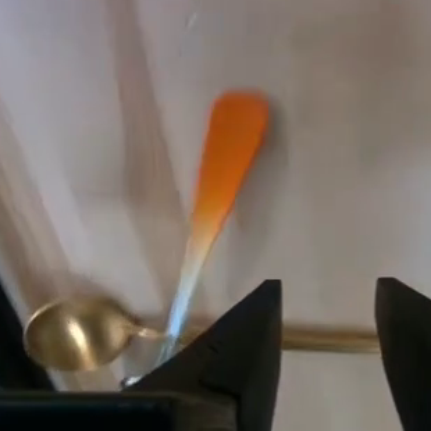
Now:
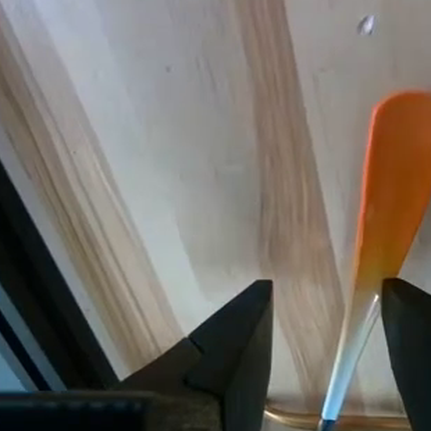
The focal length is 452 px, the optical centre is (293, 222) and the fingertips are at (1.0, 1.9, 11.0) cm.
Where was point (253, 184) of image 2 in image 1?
[119, 135]
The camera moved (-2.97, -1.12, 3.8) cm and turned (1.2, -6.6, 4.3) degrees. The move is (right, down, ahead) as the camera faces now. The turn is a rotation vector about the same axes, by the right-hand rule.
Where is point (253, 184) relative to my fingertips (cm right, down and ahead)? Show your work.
Same point in image 1: (119, 135)
Lens distortion: small
Corrected for the turn = (119, 135) rotated by (-1.2, 6.6, -4.3) degrees = (172, 159)
Parallax in x = 172 − 253 = -81 px
Pixels from centre = 172 − 293 = -121 px
Depth = (focal length × move right − pixels from centre × move ahead) / parallax = (452 × (-2.97) − (-121) × 3.8) / (-81) = (-1342.44 − (-459.8)) / (-81) = -882.64 / (-81) = 10.9 cm
Right of the camera = (x − centre x) × depth / focal length = (253 − 293) × 10.9 / 452 = -1.0 cm
Down from the camera = (y − centre y) × depth / focal length = (184 − 222) × 10.9 / 452 = -0.9 cm
From the fingertips = (right, down, depth) − fingertips = (-1.0, -0.9, 10.9) − (1.0, 1.9, 11.0) = (-2.0, -2.8, -0.1) cm
Is that point where the fingertips would close? no
